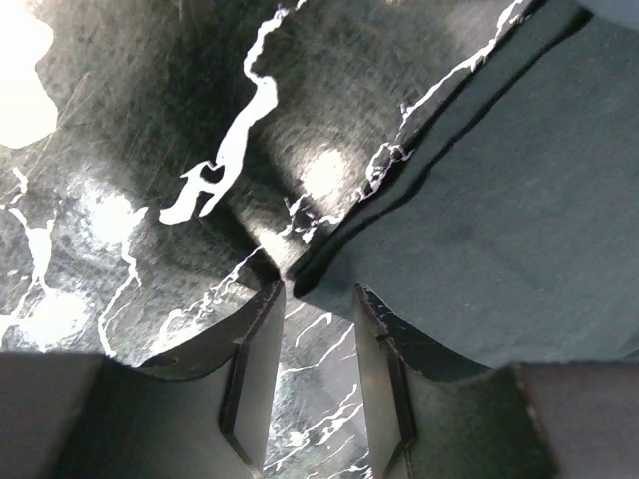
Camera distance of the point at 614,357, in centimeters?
35.3 cm
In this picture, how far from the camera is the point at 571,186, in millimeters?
182 mm
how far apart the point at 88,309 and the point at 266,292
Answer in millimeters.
58 mm
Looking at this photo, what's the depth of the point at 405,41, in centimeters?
11.3 cm
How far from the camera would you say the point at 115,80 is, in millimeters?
93 mm
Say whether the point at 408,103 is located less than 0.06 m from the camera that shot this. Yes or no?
no
